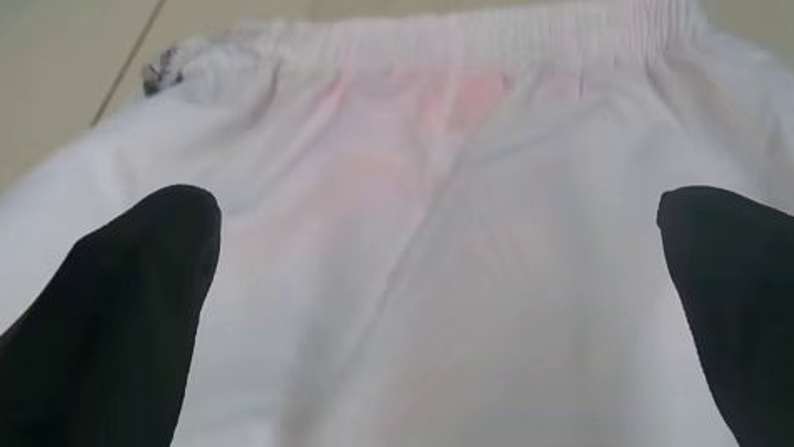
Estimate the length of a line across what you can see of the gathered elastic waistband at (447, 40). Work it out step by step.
Real size ≈ 18.9 cm
Endpoints: (260, 57), (704, 19)
Size in the image = sqrt((704 - 260)^2 + (57 - 19)^2) = 446 px
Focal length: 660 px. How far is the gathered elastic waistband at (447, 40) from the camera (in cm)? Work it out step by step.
Distance from the camera = focal length * real size / size in the image = 660 * 18.9 / 446 = 28.0 cm
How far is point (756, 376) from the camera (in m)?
0.076
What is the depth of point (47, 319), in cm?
6.7
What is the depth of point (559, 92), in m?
0.260
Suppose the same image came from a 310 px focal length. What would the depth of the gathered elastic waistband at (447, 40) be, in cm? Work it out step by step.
Distance from the camera = focal length * real size / size in the image = 310 * 18.9 / 446 = 13.1 cm
